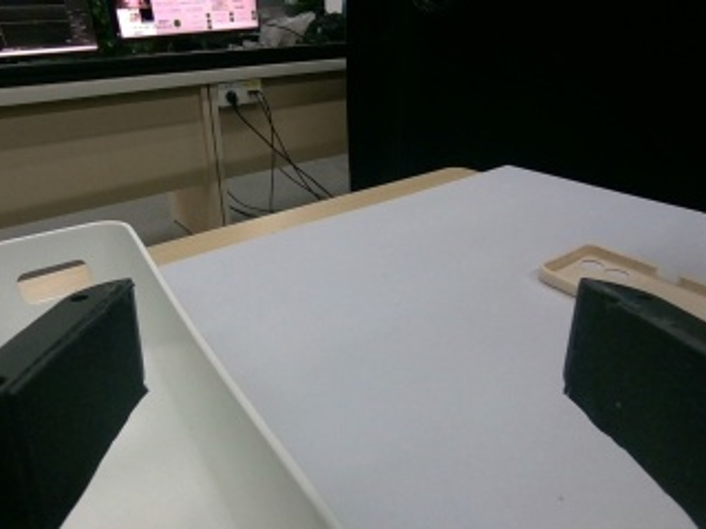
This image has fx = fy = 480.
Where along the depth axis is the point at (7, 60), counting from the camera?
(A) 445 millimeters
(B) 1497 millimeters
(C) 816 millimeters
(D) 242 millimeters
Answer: B
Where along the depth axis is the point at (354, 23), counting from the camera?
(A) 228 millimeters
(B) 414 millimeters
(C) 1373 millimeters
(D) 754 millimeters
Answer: C
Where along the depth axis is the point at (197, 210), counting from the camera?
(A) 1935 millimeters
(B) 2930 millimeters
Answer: A
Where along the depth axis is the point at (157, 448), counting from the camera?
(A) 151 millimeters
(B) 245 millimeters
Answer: B
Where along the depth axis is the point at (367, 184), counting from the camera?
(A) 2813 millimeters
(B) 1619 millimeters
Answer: B
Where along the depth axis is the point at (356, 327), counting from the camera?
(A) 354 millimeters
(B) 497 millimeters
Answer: A
